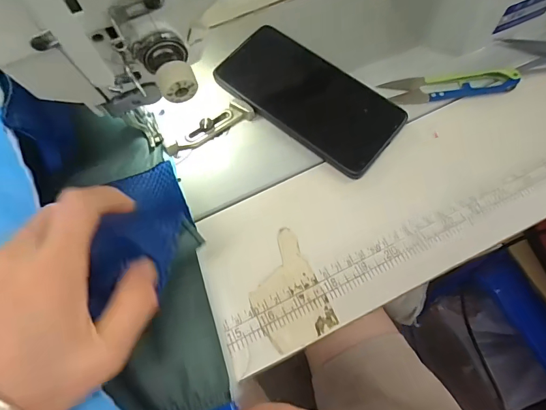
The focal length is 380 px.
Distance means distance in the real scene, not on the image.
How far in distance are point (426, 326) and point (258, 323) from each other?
22.66 inches

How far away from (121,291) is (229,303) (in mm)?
92

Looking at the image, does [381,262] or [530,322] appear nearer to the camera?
[381,262]

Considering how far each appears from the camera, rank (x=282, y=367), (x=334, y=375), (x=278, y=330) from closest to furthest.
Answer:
(x=278, y=330), (x=334, y=375), (x=282, y=367)

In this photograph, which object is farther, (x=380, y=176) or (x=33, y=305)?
(x=380, y=176)

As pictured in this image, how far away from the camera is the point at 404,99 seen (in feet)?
1.074

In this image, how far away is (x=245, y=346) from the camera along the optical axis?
0.878ft

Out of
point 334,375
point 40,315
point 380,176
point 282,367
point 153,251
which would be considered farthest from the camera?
point 282,367

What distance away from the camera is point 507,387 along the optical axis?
634 millimetres

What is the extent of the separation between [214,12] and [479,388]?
74.6 cm

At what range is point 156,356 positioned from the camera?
265mm

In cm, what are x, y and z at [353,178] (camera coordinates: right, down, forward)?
(6.6, -2.2, 30.9)

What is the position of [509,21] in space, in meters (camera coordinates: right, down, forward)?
(0.203, -0.157, 0.315)

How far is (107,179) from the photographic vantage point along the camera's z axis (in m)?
0.305

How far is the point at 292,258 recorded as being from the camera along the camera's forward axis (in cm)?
28.9

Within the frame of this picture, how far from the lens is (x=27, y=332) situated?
0.582 feet

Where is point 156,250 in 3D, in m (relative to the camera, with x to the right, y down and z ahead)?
(-0.069, 0.027, 0.231)

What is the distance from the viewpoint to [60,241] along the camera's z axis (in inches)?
7.44

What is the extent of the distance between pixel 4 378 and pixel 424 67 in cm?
35.8

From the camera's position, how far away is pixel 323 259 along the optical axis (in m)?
0.286

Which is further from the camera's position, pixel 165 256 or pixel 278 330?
pixel 278 330

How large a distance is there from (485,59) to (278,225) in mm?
240

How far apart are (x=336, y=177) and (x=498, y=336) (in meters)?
0.513
